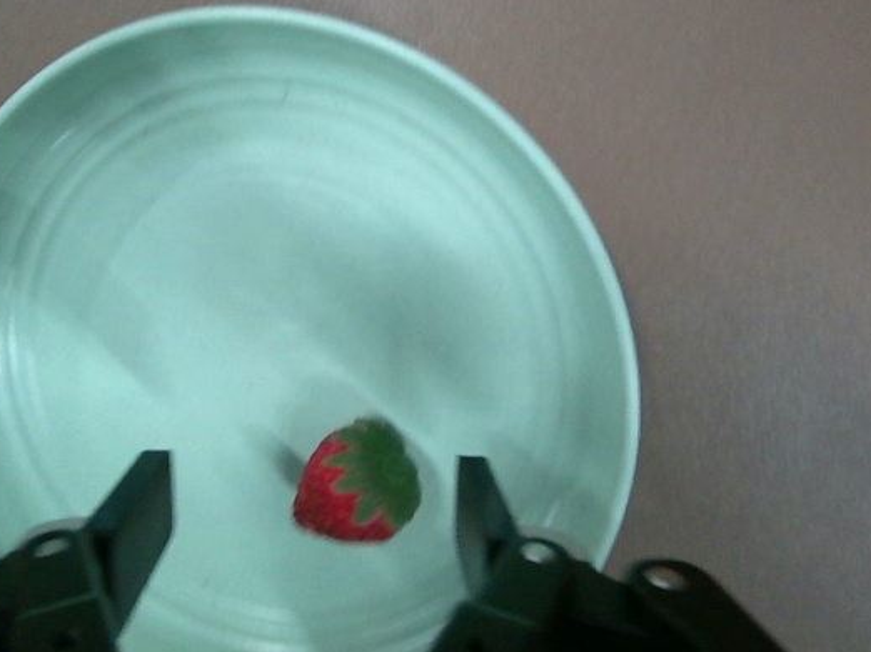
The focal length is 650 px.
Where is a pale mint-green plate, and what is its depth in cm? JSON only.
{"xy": [246, 229], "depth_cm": 18.2}
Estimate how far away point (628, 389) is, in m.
0.150
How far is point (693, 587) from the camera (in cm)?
10.1
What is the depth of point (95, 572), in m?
0.105
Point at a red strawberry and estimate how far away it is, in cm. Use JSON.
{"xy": [357, 491], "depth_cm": 16.8}
